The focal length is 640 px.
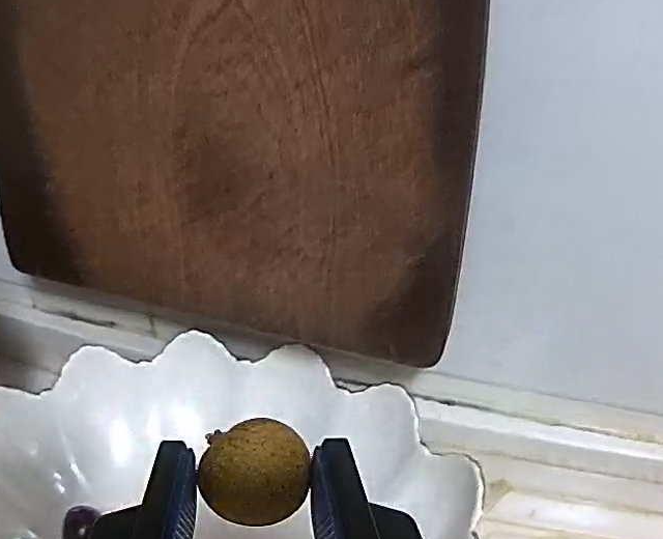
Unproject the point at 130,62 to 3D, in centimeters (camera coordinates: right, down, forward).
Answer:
(-9.2, -9.7, 27.6)

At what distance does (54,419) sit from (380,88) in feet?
0.80

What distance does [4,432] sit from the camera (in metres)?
0.30

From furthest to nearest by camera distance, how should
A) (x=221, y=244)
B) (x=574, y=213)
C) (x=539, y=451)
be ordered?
(x=539, y=451) > (x=221, y=244) > (x=574, y=213)

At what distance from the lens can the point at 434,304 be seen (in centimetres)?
28.6

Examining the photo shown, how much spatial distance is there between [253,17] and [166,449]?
194mm

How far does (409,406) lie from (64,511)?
0.20 meters

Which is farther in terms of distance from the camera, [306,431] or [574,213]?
[306,431]

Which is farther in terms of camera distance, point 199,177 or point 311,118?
point 199,177

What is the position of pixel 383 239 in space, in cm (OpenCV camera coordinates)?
(2.3, -1.3, 28.0)

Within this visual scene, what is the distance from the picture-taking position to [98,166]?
0.31 meters

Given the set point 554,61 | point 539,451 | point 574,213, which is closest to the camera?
point 554,61

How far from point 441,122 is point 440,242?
2.05 inches

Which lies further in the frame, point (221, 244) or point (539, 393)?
point (539, 393)

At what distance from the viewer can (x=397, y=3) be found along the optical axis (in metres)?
0.23

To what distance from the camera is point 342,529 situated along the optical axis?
0.304 ft

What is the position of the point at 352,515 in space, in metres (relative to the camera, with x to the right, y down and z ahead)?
(0.004, 0.039, 0.096)

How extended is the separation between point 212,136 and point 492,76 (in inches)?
5.03

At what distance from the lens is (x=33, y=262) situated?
360 millimetres

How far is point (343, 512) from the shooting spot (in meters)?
0.10

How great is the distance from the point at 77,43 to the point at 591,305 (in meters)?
0.28

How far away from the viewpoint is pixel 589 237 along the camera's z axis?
0.29 m

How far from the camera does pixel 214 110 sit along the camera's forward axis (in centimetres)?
27.6
